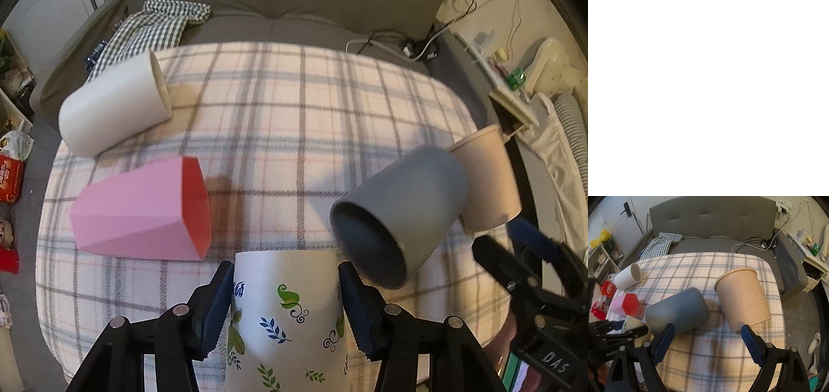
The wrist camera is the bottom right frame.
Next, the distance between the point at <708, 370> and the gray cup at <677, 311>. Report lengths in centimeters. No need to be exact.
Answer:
13 centimeters
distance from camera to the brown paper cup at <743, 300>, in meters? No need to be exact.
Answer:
0.13 meters
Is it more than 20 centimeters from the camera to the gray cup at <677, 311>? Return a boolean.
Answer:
false
